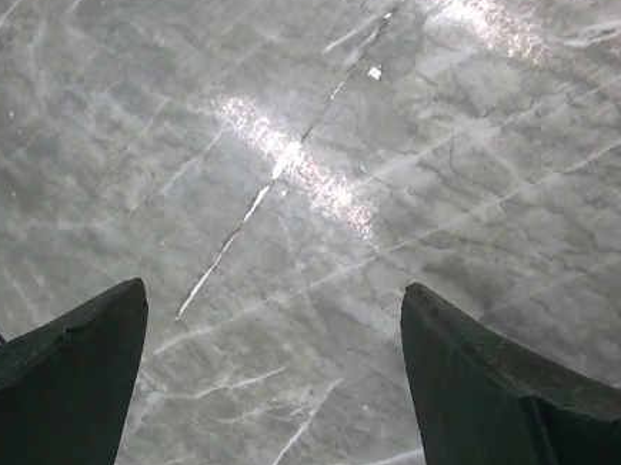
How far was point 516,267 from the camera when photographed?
0.665 feet

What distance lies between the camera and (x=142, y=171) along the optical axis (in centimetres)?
26.9

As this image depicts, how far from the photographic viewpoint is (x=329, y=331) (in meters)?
0.238

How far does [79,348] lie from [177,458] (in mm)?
205

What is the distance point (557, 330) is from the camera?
7.87 inches

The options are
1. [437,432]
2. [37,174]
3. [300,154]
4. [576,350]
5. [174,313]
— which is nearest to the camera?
[437,432]

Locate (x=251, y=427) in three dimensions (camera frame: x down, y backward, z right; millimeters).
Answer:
(91, -261, -27)

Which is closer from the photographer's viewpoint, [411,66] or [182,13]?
[411,66]

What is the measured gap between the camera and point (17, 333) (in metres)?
0.324

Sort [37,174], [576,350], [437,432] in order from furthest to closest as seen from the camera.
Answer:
[37,174] > [576,350] > [437,432]

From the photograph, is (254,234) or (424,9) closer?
(424,9)

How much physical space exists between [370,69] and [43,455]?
0.173 metres

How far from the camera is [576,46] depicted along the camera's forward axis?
0.609 feet

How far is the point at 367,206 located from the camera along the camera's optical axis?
0.223m

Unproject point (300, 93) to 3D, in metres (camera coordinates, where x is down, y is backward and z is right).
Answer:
(-0.057, -0.229, -0.004)

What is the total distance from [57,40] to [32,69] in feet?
0.080

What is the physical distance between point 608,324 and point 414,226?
7.4cm

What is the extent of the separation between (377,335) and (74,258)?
0.170 metres

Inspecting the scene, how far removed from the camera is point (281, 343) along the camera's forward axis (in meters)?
0.248

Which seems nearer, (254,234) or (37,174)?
(254,234)

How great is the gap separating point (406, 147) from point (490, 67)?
0.132 feet

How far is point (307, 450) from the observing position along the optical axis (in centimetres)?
25.0

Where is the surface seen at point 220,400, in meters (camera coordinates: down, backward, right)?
(0.080, -0.266, -0.043)
